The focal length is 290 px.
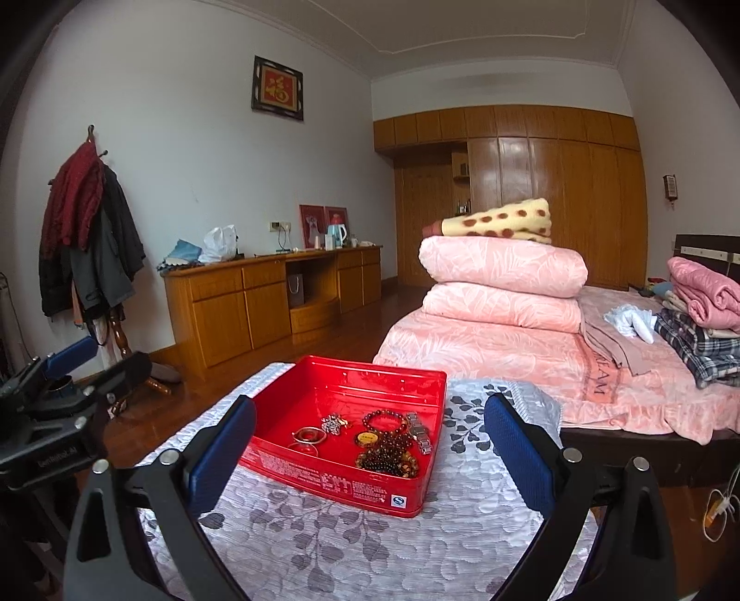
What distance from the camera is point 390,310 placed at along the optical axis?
9.584 feet

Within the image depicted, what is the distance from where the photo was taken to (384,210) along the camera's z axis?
399.3 cm

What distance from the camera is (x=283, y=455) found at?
26.6 centimetres

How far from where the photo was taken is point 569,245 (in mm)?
2620

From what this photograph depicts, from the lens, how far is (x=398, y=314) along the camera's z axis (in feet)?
9.18

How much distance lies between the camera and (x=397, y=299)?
3366 millimetres

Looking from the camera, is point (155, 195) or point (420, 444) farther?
point (155, 195)

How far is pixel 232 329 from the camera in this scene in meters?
1.66

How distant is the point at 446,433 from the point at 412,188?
4.24 meters

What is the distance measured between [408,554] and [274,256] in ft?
6.34

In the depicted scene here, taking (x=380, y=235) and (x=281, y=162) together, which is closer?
(x=281, y=162)

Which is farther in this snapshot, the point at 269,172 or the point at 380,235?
the point at 380,235

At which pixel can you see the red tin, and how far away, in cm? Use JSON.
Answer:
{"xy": [342, 434], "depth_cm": 38.2}

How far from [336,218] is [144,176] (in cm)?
211.1

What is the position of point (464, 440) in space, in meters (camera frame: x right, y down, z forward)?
(0.131, 0.174, 0.353)

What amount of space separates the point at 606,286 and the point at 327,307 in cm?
310.4

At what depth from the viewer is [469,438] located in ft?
1.17

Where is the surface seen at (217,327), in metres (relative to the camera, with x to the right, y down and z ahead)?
(-0.928, 0.073, 1.556)
